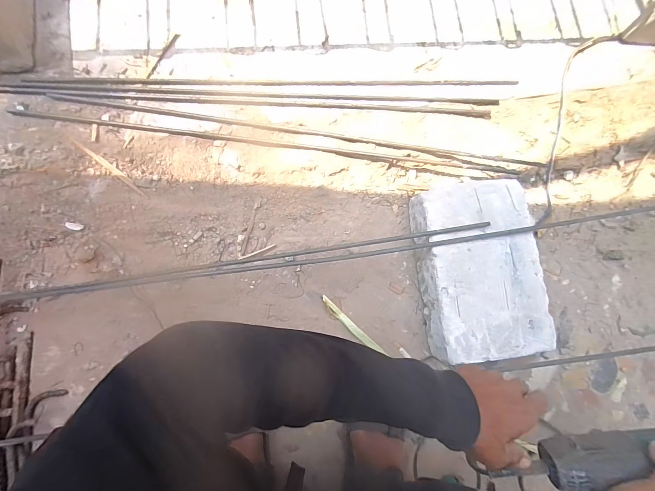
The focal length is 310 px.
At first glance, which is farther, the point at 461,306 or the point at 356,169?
the point at 356,169

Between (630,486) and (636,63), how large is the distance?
2.875 feet

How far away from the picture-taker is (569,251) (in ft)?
2.23

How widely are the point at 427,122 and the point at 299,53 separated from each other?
30.8 cm

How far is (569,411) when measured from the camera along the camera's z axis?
1.988 ft

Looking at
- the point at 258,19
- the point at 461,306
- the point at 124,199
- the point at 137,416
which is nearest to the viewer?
the point at 137,416

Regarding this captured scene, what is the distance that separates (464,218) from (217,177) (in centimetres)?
47.9

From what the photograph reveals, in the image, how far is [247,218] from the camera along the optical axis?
63.4 centimetres

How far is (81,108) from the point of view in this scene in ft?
1.94

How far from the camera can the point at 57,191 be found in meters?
0.58

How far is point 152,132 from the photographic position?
1.959 ft

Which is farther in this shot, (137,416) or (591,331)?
(591,331)

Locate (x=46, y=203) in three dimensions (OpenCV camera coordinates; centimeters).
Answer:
(-52.8, -8.0, 58.0)

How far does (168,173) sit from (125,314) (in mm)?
286

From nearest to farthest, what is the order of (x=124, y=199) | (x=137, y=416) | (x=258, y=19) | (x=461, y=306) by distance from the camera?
(x=137, y=416) → (x=461, y=306) → (x=124, y=199) → (x=258, y=19)

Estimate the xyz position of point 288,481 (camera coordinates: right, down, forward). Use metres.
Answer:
(-0.059, 0.361, 0.471)

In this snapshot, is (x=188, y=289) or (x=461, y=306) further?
(x=188, y=289)

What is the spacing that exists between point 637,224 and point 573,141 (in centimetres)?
24.2

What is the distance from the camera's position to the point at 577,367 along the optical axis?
63.3cm

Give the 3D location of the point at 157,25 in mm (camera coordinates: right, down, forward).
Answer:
(-353, -459, 643)

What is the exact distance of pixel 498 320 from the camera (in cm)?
53.6

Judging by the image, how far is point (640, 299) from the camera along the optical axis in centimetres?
67.0

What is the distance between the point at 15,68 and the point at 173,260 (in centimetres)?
45.7
